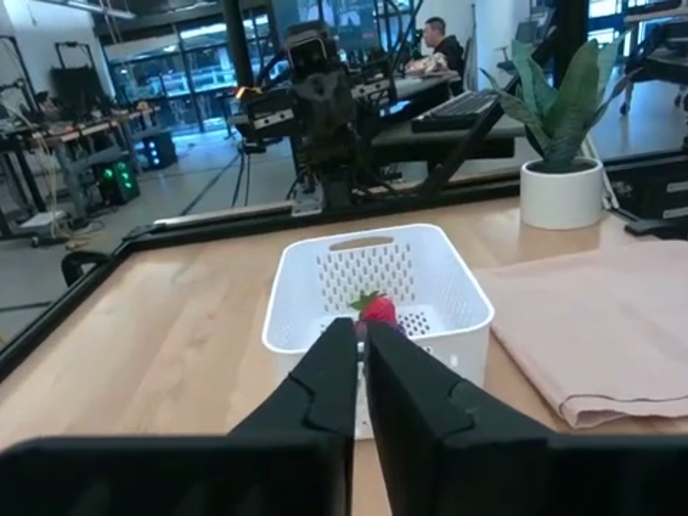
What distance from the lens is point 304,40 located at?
0.558 m

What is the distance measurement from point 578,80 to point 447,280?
302 mm

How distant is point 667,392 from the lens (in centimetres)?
31.2

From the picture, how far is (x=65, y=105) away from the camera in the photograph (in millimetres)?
3638

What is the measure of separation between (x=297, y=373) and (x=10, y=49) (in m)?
4.946

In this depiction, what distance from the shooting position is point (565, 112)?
0.552m

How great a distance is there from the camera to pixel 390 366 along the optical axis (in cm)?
8.2

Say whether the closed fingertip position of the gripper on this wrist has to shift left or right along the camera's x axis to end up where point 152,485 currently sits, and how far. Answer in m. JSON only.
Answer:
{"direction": "left", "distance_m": 0.020}

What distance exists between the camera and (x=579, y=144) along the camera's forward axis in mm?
579

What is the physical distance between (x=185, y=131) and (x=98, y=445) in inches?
186.39

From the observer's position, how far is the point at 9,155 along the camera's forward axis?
3.408 metres

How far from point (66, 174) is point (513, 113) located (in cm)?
369.7

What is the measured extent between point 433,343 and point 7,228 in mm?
4118

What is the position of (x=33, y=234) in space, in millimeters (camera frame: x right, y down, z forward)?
(-2459, -188, 3528)

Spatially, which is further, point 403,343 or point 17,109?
point 17,109

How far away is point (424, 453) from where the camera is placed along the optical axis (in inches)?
2.59

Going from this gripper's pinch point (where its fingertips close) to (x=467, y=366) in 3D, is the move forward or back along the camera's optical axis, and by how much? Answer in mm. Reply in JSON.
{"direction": "forward", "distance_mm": 172}

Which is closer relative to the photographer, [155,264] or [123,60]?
[155,264]

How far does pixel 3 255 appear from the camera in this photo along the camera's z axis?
3.377 m

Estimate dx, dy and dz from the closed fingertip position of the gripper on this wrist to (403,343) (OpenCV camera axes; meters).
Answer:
(0.007, -0.003, -0.018)

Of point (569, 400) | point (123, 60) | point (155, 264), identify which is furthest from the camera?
point (123, 60)

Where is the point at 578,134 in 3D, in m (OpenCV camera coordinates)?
(0.279, -0.148, 0.568)

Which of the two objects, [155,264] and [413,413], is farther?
[155,264]

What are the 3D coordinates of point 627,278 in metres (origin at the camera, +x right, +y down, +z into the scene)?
(0.268, 0.020, 0.451)

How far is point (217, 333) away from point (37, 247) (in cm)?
375.4

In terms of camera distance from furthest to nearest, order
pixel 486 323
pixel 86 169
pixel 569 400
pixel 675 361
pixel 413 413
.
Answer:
pixel 86 169, pixel 675 361, pixel 569 400, pixel 486 323, pixel 413 413

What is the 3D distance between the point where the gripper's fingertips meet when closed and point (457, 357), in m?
0.183
